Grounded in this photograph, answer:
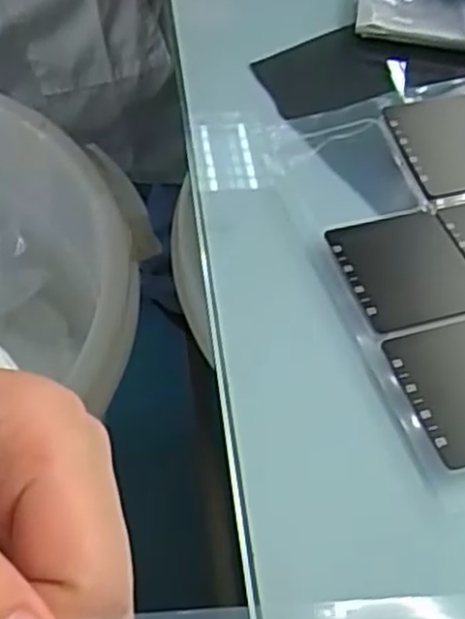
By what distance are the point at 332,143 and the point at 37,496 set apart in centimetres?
25.2

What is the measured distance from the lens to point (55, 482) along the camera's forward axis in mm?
155

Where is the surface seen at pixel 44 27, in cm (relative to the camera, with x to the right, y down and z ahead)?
(-19.6, -29.3, 83.9)

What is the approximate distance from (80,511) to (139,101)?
0.785 m

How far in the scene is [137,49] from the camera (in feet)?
2.808

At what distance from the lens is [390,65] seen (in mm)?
408

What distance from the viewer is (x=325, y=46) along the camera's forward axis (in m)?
0.422

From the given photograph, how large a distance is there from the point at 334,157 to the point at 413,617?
0.241 meters

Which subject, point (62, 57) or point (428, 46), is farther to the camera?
point (62, 57)

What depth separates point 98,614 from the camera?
15.1 cm

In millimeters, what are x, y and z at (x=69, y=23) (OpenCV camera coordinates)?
(-170, -298, 839)

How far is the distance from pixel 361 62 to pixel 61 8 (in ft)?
1.697

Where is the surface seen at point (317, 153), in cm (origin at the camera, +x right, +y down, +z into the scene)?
(4.0, -7.2, 36.2)

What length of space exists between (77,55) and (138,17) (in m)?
0.078

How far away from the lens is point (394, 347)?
0.280m

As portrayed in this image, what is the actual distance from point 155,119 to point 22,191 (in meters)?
0.208

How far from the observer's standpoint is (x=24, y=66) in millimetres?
869

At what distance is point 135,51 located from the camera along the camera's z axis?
0.857 m

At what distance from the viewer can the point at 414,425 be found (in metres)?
0.257
